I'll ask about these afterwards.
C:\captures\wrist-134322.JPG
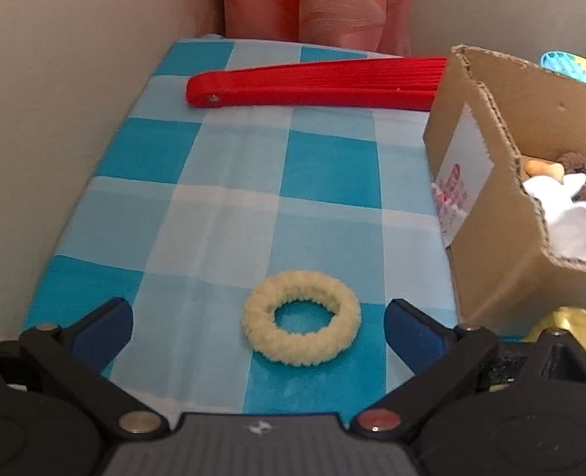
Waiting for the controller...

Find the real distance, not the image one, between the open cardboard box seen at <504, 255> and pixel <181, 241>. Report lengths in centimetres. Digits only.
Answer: 14.4
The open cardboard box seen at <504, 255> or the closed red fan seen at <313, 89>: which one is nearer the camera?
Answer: open cardboard box
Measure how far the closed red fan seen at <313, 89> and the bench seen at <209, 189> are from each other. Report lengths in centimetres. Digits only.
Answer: 10.5
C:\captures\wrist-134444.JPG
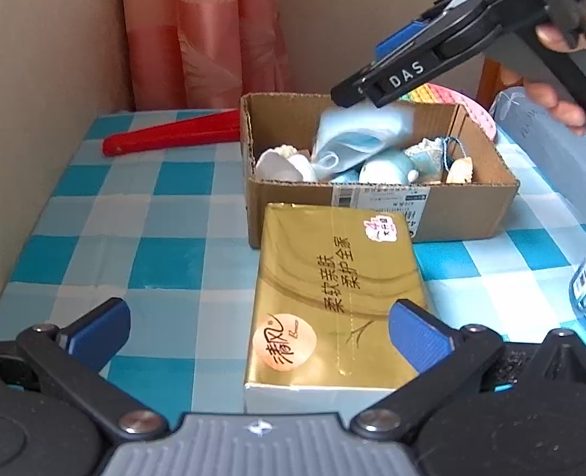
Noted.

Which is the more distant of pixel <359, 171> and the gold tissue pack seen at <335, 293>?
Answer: pixel <359, 171>
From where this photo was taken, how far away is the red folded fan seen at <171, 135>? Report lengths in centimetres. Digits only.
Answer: 41.8
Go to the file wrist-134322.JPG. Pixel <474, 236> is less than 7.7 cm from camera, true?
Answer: Nope
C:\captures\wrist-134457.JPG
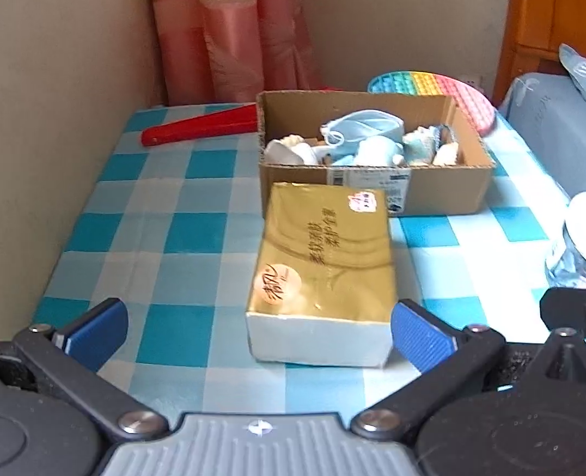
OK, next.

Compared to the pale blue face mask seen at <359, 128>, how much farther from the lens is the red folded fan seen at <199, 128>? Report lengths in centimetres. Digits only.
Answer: 9.2
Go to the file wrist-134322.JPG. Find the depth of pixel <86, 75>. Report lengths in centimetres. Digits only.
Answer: 18.8
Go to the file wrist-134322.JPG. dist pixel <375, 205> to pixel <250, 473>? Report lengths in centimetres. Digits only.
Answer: 17.9
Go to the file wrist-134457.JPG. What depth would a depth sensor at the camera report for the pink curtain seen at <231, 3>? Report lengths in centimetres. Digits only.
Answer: 50.9
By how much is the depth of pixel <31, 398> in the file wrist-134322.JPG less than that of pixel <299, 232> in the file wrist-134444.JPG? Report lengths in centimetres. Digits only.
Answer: 18.6
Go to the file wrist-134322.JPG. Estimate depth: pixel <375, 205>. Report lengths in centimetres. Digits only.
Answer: 21.6
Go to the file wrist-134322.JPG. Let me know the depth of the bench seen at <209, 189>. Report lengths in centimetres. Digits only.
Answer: 21.3
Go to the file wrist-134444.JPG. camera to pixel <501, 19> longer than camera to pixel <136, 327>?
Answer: Nope
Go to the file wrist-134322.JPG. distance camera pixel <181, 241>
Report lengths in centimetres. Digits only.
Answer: 19.2
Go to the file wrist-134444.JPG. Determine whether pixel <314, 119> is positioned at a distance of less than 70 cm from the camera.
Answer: Yep
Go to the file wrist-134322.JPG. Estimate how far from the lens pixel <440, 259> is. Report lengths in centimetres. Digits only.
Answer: 19.7
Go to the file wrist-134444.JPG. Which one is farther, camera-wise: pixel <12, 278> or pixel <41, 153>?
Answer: pixel <41, 153>
